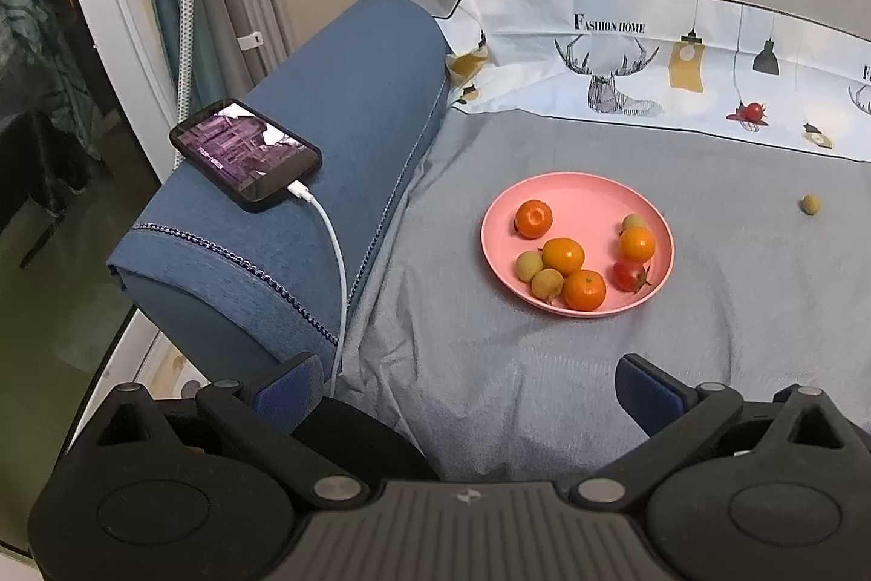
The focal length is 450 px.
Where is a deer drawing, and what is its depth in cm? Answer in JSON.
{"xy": [606, 99], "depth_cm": 67.1}
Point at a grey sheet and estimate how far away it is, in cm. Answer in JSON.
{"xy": [771, 298], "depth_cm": 40.1}
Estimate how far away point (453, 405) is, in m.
0.355
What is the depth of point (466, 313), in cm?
41.6
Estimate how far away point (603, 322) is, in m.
0.403
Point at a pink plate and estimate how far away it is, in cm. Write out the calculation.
Pixel: (590, 206)
Edges: (483, 221), (671, 268)
Apparent size = sqrt((671 - 483)^2 + (268 - 221)^2) = 194 px
Real size: about 20.2 cm
Distance from the camera = focal length * real size / apparent size = 450 * 20.2 / 194 = 46.9 cm
